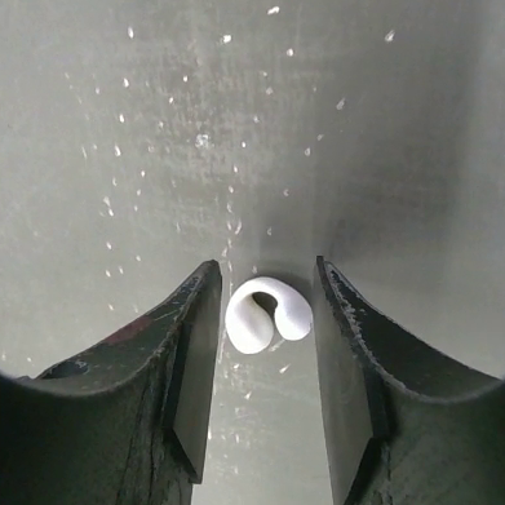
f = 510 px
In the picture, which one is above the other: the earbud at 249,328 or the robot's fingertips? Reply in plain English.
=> The robot's fingertips appear above the earbud at 249,328 in the picture.
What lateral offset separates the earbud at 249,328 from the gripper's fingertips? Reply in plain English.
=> The left/right displacement of the earbud at 249,328 relative to the tool tip is 6 mm to the left.
